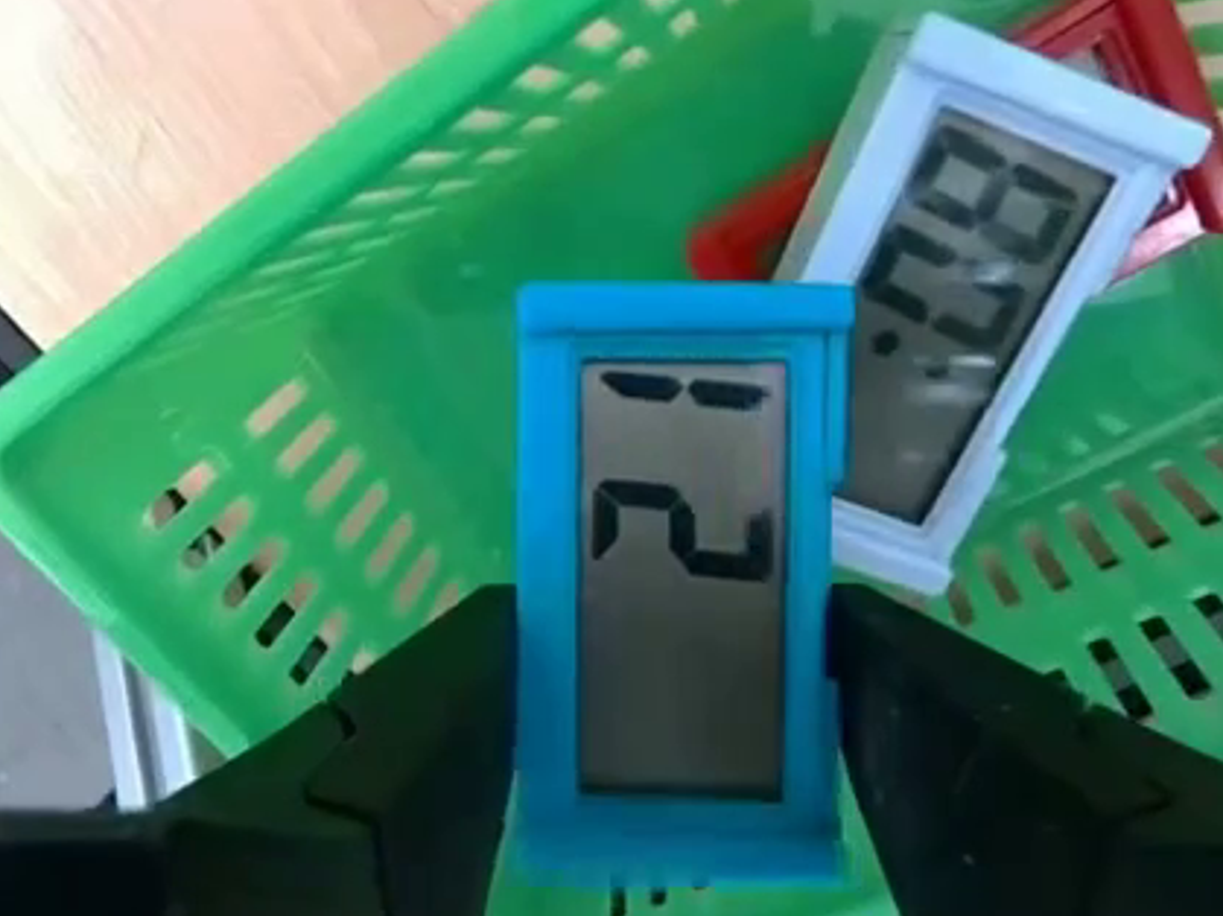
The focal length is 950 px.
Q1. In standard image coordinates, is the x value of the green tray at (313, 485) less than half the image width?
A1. yes

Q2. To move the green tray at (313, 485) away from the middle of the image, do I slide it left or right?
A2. left

